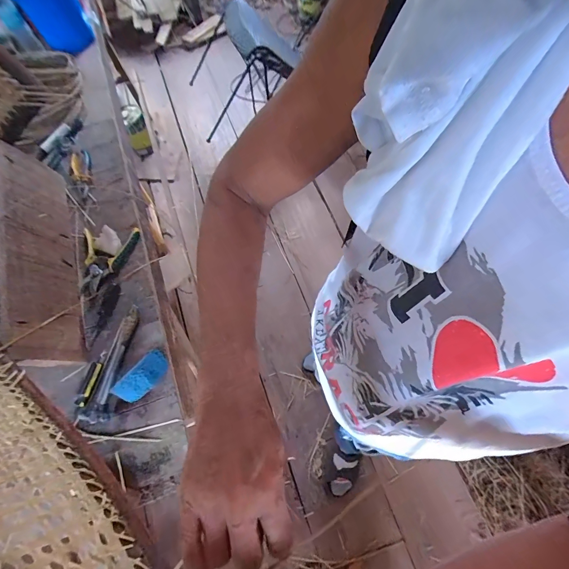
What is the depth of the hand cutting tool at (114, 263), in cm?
71.3
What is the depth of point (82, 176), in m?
0.808
